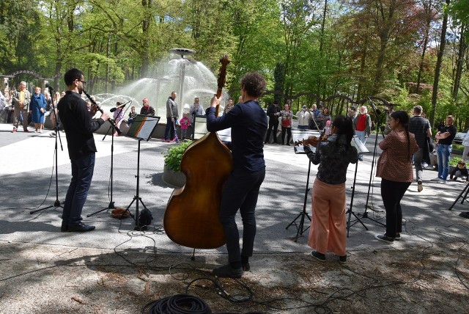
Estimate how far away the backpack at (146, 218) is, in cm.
531.6
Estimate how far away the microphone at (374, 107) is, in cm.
596.9
